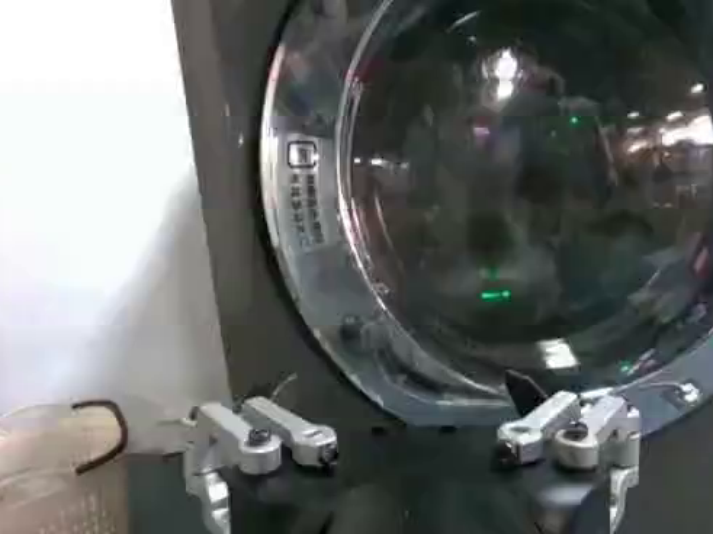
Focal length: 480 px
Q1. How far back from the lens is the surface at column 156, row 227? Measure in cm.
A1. 120.6 centimetres or so.

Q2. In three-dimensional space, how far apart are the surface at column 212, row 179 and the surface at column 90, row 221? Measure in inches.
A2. Roughly 35.2 inches in a straight line.

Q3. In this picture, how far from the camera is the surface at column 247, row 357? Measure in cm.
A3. I'd estimate 48.7 centimetres.

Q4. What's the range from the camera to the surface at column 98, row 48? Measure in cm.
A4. That's 116.2 centimetres.

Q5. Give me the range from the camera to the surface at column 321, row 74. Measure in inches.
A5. Close to 16.5 inches.

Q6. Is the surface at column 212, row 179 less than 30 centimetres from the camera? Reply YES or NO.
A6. NO

